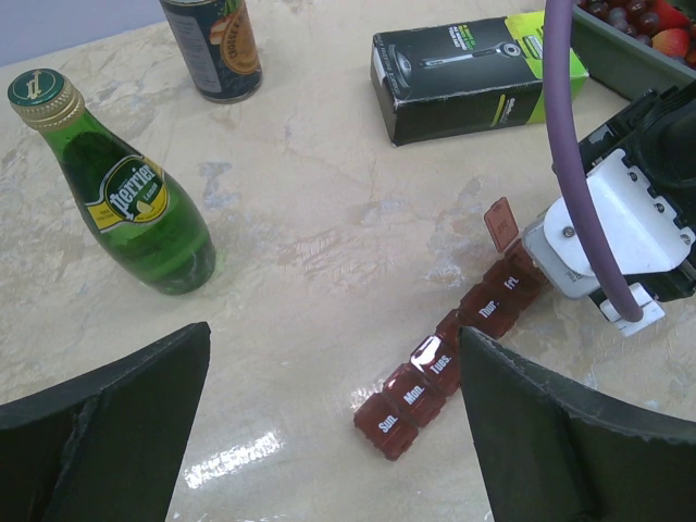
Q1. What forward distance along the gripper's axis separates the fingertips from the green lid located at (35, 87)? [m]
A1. 0.112 m

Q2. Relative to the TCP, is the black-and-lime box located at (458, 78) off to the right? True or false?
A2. true

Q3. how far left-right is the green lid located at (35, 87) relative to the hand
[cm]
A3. left by 14.0 cm

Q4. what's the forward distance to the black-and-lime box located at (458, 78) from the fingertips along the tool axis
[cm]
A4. 29.8 cm

